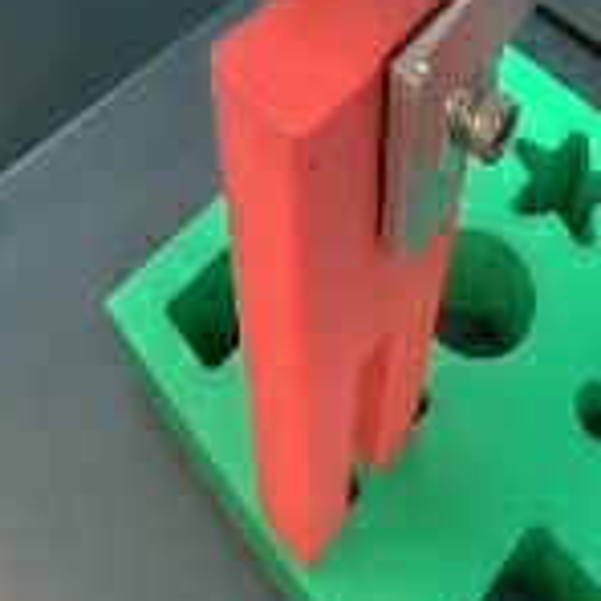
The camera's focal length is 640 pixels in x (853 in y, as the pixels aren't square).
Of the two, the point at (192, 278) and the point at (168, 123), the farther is the point at (168, 123).
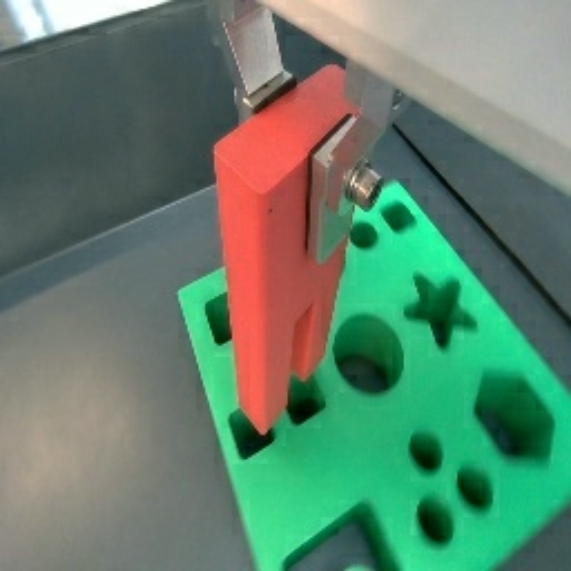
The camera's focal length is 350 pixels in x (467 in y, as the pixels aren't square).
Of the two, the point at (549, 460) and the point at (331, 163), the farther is the point at (549, 460).
